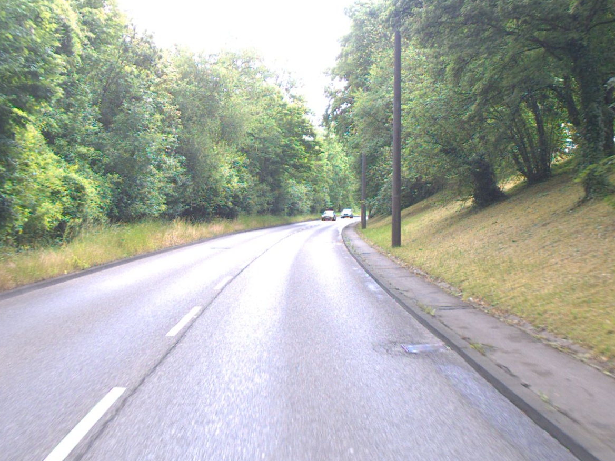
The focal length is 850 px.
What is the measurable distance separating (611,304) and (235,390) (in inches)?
208

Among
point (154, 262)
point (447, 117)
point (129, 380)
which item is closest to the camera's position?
point (129, 380)

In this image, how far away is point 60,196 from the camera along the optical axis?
23.0 metres

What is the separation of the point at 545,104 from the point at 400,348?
2159 cm

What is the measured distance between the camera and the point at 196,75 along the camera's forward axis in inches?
1720

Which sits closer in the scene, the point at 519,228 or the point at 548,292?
the point at 548,292

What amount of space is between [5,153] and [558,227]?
37.0ft

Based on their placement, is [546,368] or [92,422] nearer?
[92,422]

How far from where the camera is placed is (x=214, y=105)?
4404 centimetres

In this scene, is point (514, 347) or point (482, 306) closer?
point (514, 347)

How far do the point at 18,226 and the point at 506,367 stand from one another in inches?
500

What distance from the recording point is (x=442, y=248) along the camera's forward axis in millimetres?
23371

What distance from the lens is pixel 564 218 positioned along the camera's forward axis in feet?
63.2

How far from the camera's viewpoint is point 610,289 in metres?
11.2

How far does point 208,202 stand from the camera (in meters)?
49.6

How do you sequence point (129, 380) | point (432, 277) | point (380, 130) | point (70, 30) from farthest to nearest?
point (380, 130) → point (70, 30) → point (432, 277) → point (129, 380)

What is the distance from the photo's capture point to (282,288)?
16.7 meters

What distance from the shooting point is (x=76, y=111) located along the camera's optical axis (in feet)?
87.8

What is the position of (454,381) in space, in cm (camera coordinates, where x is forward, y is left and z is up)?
(785, -135, -132)

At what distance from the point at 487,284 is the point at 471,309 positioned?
1.96 meters

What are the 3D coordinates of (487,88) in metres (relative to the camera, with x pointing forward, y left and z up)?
(29.13, -6.16, 4.62)

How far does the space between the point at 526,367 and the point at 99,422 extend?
3961mm

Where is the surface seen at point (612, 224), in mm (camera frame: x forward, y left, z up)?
(15427, -5476, 94)
